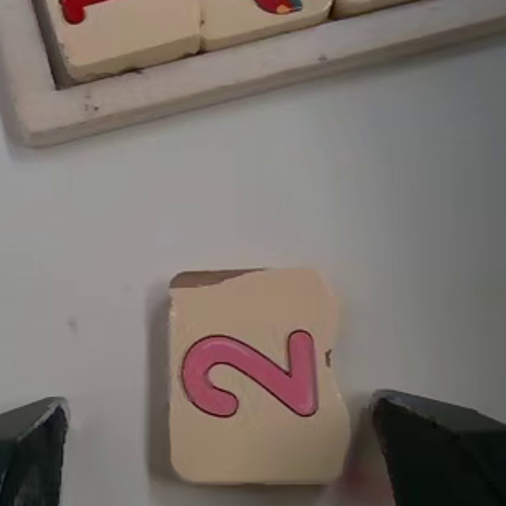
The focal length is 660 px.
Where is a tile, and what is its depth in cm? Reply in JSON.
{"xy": [257, 414], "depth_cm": 10.3}
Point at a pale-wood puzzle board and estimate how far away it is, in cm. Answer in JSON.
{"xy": [45, 113], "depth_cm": 12.1}
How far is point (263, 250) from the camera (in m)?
0.11
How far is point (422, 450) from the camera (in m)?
0.08
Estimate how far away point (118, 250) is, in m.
0.11
